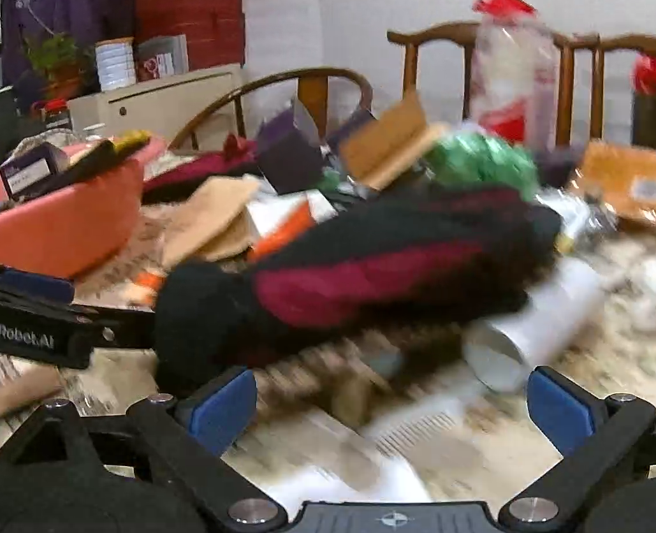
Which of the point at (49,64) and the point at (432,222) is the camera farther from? the point at (49,64)
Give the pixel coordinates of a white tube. (533,323)
